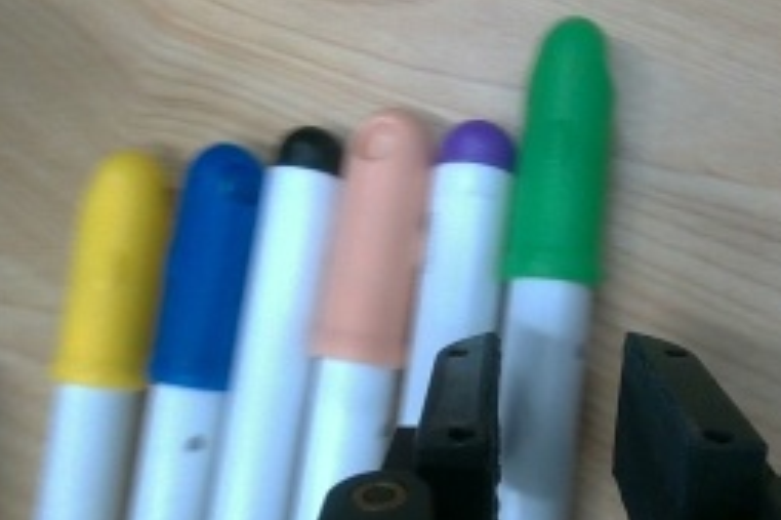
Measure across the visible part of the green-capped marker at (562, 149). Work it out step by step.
Real size ≈ 1.5 cm
Opposite edges: (521, 146), (610, 154)
Size in the image = √((610 − 521)² + (154 − 146)²) = 89 px
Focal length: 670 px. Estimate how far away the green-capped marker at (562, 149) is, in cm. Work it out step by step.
Depth = focal length × real size / size in the image = 670 × 1.5 / 89 = 11.3 cm
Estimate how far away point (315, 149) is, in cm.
12.4
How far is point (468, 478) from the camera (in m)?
0.074
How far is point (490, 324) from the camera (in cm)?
11.8
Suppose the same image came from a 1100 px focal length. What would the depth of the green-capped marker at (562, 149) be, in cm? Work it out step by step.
Depth = focal length × real size / size in the image = 1100 × 1.5 / 89 = 18.5 cm
